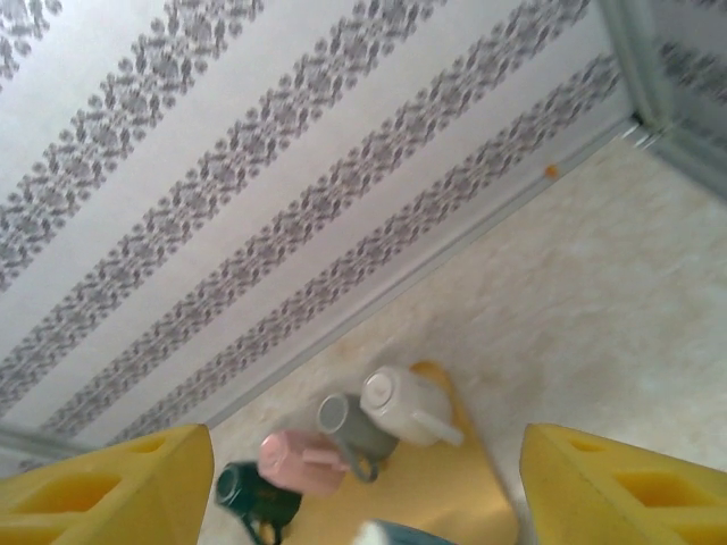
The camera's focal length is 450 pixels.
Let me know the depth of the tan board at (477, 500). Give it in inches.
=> 20.1in
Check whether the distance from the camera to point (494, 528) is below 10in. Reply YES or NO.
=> NO
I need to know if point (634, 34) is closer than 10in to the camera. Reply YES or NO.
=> NO
